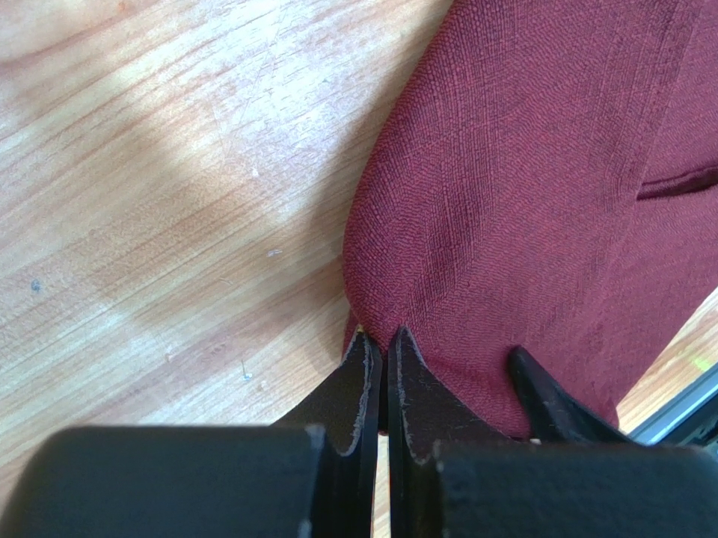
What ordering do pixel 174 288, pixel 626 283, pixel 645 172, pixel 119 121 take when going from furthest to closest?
1. pixel 626 283
2. pixel 645 172
3. pixel 174 288
4. pixel 119 121

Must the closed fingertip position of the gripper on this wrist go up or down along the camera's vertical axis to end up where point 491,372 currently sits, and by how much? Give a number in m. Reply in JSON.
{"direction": "down", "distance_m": 0.025}

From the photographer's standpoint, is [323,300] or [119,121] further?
[323,300]

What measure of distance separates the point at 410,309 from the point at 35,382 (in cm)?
10.8

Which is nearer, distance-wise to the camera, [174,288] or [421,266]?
[174,288]

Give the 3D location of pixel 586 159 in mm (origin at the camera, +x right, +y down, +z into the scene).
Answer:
(85, -41, 176)

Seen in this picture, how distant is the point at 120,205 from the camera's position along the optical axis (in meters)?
0.117

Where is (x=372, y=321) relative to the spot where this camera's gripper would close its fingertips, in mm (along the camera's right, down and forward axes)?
(-4, -4, 1)

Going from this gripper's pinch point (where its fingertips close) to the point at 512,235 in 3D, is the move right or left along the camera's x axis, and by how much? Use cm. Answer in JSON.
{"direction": "right", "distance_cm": 4.9}

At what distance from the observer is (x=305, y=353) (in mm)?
165

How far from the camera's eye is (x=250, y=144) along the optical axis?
12.3cm

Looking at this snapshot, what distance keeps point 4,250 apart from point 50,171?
0.069 ft

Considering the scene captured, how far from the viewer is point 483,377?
0.674 ft

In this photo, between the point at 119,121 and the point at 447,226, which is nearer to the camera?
the point at 119,121

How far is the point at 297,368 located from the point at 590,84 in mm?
138

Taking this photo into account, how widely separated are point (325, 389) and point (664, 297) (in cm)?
23.2

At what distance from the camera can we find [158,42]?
105 mm

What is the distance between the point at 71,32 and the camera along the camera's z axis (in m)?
0.098

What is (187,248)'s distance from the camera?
0.425ft

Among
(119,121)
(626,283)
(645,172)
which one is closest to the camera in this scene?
(119,121)

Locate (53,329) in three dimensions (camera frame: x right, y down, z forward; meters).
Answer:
(-0.076, 0.015, 0.125)

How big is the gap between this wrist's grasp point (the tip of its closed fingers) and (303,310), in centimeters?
2.8

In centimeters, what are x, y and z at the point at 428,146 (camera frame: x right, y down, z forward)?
(2.0, -3.6, 14.1)

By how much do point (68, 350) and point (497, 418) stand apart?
164 millimetres

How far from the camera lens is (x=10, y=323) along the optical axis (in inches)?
4.70

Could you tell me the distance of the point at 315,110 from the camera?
0.415 feet

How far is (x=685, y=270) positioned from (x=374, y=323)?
7.54 inches
